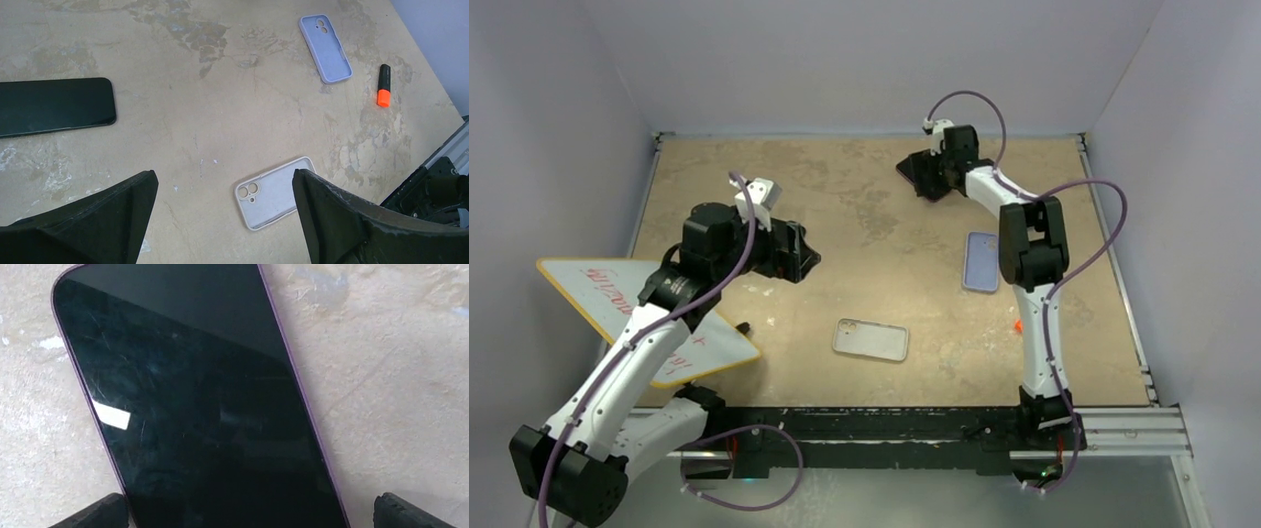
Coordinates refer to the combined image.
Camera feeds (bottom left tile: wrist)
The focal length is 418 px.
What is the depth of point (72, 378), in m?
0.151
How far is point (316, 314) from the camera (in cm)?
15.0
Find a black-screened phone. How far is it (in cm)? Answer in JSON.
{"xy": [209, 437], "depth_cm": 15.0}
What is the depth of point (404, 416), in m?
0.153
